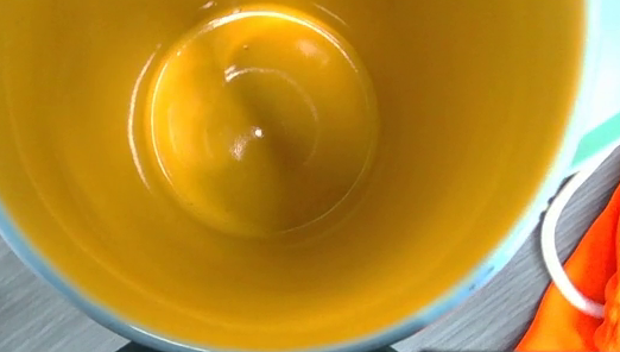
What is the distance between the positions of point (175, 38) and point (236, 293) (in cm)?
8.1

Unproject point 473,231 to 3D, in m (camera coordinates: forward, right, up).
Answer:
(0.074, 0.023, -0.008)

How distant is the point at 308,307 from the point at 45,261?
39mm

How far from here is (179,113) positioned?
0.146 m

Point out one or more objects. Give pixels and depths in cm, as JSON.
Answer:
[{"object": "blue mug", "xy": [265, 113], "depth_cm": 15.1}]

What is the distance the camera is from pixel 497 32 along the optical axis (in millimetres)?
85

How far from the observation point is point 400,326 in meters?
0.064

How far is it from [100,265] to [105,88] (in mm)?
54

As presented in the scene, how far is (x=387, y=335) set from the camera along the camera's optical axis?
0.208ft

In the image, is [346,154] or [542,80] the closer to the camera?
[542,80]

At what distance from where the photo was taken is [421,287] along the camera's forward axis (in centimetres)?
7.0

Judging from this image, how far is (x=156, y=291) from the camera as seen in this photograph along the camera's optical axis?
0.249 feet

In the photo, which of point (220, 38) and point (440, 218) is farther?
point (220, 38)

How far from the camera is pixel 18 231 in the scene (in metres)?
0.062

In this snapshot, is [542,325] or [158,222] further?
[542,325]

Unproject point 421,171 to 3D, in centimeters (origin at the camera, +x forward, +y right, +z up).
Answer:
(10.7, 2.2, 0.1)

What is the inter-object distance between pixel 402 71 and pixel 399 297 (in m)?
0.069

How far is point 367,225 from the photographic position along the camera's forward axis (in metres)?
0.114
